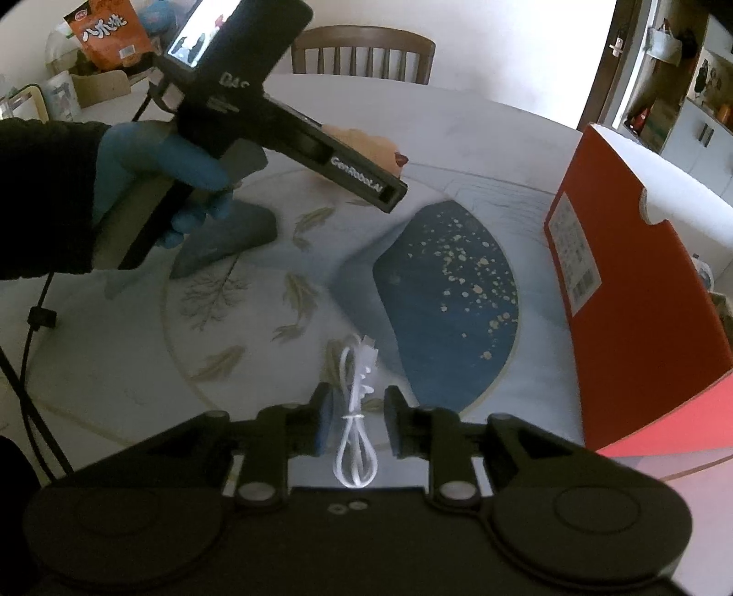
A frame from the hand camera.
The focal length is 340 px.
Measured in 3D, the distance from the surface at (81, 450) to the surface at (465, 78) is 1.308 m.
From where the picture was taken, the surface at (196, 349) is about 0.183 m away.
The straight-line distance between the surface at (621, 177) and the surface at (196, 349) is 0.279 m.
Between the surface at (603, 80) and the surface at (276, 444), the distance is 3.315 m.
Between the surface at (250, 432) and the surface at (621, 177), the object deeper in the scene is the surface at (621, 177).
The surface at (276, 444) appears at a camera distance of 0.073 m.
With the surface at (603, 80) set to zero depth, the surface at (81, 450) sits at -1.633 m.
